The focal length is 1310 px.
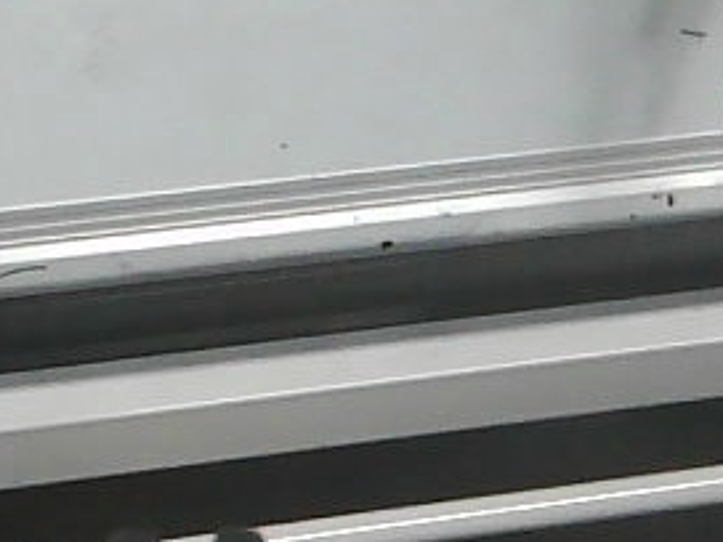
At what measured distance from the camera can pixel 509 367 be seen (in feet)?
1.035

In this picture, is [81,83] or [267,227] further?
[267,227]

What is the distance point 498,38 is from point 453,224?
42 millimetres

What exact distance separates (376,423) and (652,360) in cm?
6.8

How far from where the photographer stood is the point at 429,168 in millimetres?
281

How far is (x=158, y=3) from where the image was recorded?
0.242m

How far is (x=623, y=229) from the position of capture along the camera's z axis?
0.307 meters

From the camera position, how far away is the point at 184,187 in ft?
0.879

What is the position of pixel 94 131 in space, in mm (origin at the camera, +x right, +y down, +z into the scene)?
(-53, -28, 254)

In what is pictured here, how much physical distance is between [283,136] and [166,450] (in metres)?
0.083

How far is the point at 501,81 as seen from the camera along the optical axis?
27.3 centimetres

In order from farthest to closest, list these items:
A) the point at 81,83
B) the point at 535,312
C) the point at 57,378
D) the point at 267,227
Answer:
the point at 535,312 → the point at 57,378 → the point at 267,227 → the point at 81,83

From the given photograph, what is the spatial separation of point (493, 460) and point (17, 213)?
150 millimetres

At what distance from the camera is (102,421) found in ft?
0.957

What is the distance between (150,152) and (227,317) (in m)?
0.052

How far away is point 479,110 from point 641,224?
5.0cm

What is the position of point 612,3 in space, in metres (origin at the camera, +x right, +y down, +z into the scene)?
(0.049, -0.053, 0.270)

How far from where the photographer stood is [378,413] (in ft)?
1.027

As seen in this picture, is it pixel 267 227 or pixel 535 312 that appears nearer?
pixel 267 227

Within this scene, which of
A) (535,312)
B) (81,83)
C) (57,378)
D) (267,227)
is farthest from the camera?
(535,312)

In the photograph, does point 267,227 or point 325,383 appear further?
point 325,383

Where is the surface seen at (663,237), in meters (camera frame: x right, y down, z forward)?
(0.068, -0.008, 0.313)

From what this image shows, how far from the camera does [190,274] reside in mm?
278
